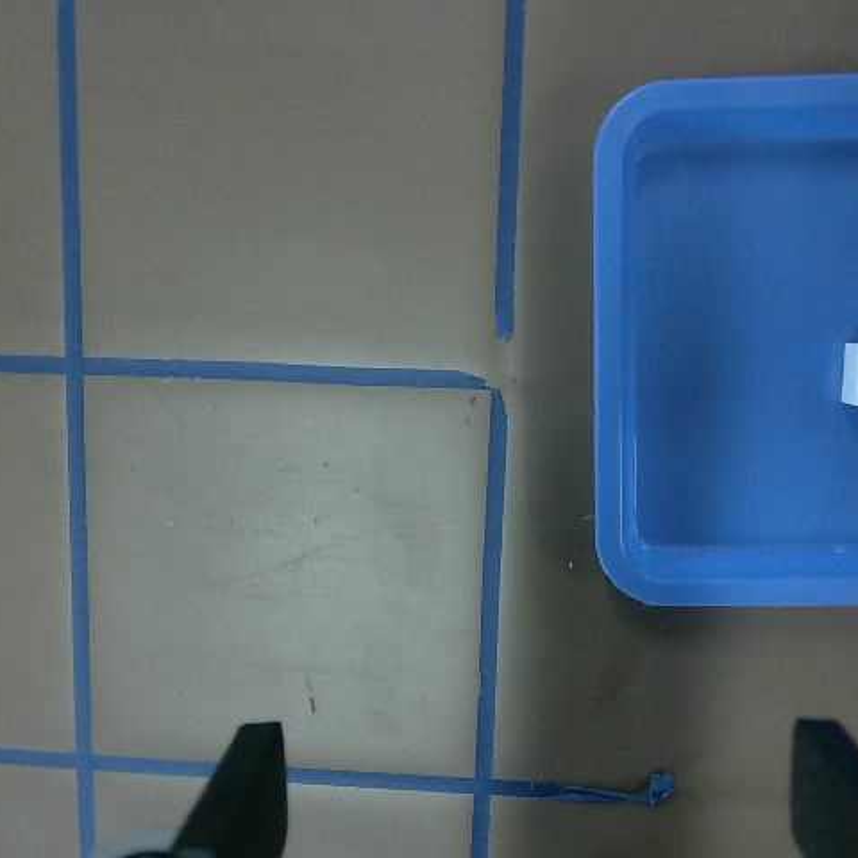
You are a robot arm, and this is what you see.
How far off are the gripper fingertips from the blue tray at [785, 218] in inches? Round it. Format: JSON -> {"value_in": 14}
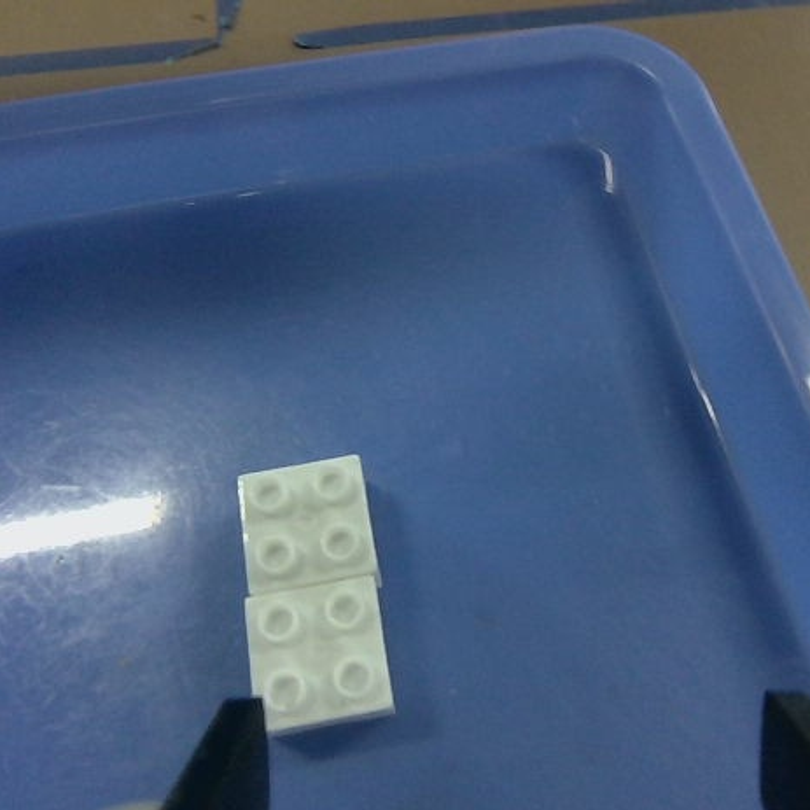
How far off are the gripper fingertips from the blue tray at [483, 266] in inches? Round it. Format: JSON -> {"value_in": 6}
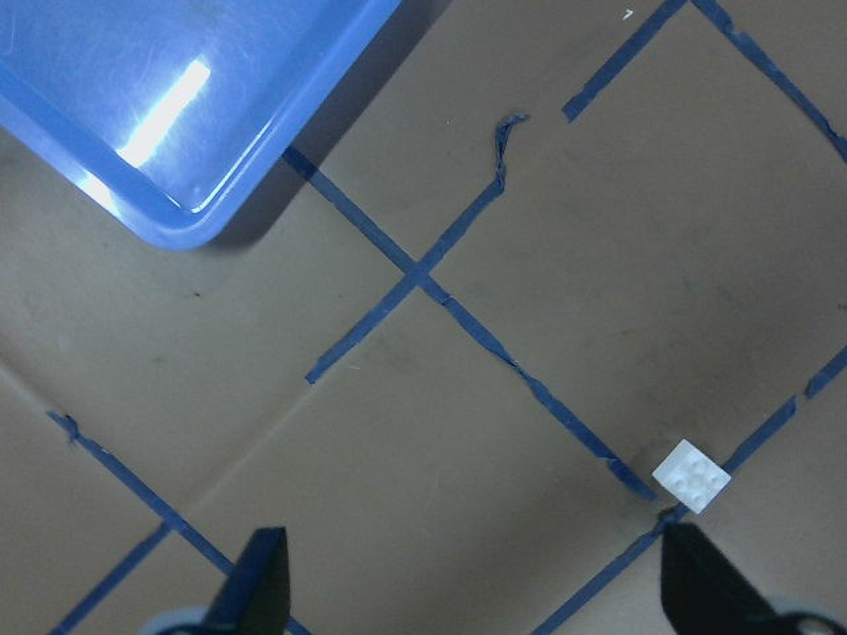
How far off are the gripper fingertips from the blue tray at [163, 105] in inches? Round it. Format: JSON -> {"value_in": 14}
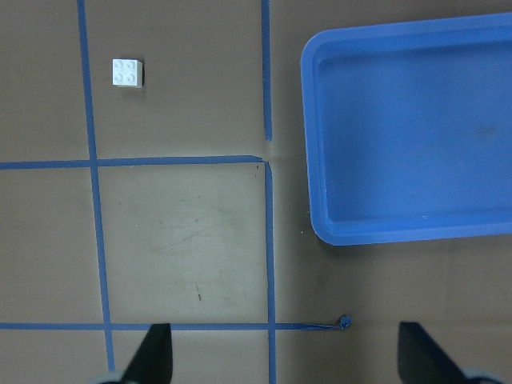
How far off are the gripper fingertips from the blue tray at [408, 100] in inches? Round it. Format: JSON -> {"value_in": 16}
